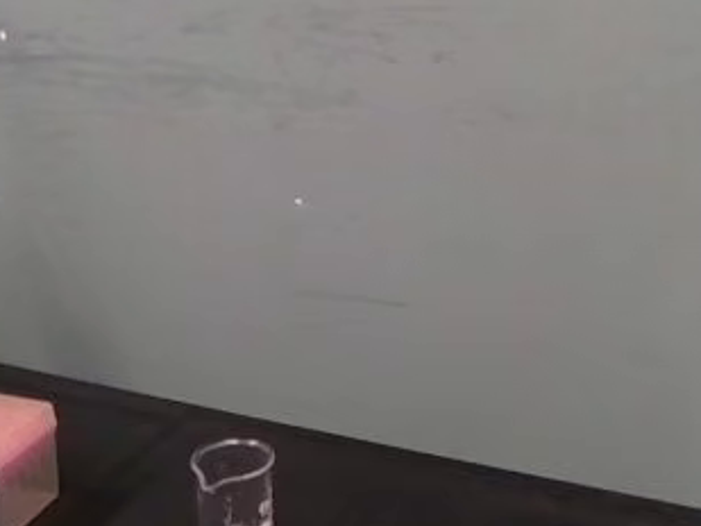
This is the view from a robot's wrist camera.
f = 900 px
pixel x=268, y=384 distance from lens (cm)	90.5
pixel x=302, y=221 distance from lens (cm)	82.8
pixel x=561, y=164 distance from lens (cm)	72.0
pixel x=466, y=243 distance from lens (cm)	77.3
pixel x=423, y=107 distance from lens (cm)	74.9
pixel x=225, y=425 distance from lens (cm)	55.2
